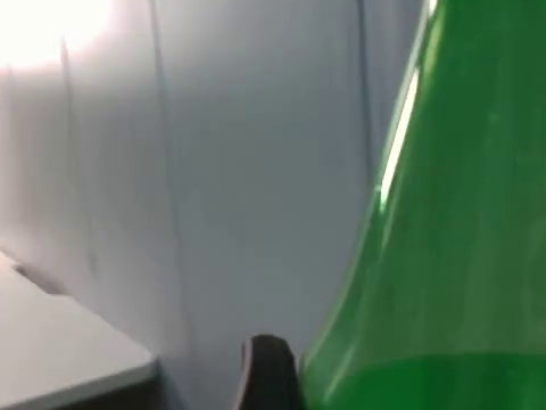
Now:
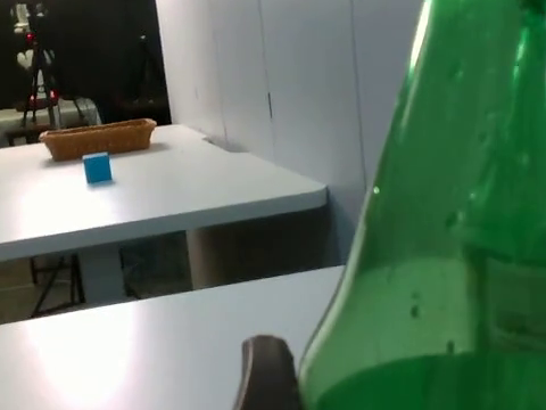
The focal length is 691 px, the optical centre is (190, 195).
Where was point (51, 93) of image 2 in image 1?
out of view
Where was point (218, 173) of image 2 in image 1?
[45, 331]
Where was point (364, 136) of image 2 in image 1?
[192, 330]
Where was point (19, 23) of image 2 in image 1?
out of view
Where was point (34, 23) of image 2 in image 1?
out of view
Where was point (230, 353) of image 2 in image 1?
out of view
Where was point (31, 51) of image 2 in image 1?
out of view
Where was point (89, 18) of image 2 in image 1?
out of view
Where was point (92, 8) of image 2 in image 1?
out of view
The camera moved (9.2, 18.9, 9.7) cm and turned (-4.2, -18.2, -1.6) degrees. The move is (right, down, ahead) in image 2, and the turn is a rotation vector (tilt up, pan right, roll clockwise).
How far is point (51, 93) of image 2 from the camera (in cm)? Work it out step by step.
Match in image 1: out of view, so can't triangulate
Depth ≈ 379.1 cm
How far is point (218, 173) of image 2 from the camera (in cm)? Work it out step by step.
Match in image 1: (45, 331)
Lens distortion: small
With the camera's turn undone = (45, 331) rotated by (4.2, 18.2, 1.6) degrees = (264, 276)
Disparity in y = 276 - 173 = 103 px
Pixels from centre = 276 - 195 = 81 px
Depth = (focal length · move down - pixels from centre · move ahead) / disparity = (691 · 18.9 - 81 · 9.7) / 103 = (13059.9 - 785.7) / 103 = 12274.2 / 103 = 119.2 cm
